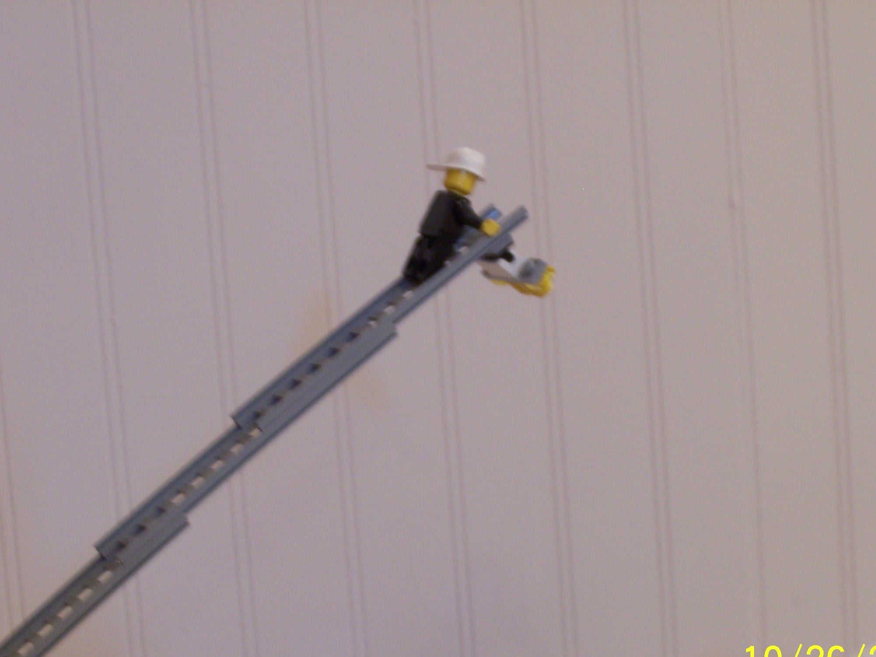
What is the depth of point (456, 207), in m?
0.72
